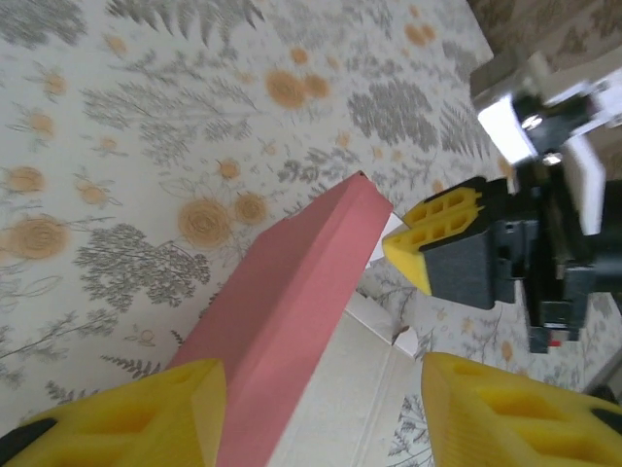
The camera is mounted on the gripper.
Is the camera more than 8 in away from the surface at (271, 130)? Yes
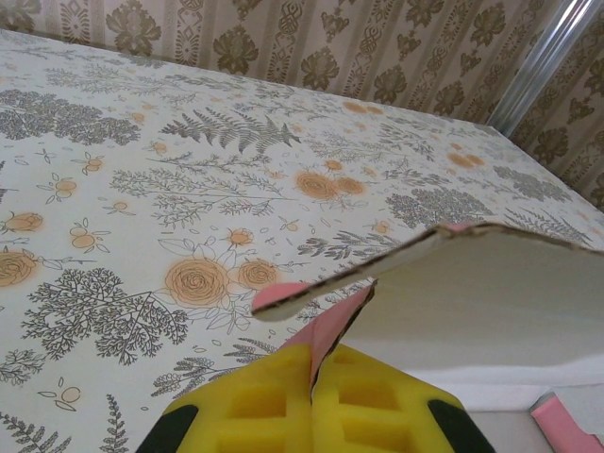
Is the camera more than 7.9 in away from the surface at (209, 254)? Yes
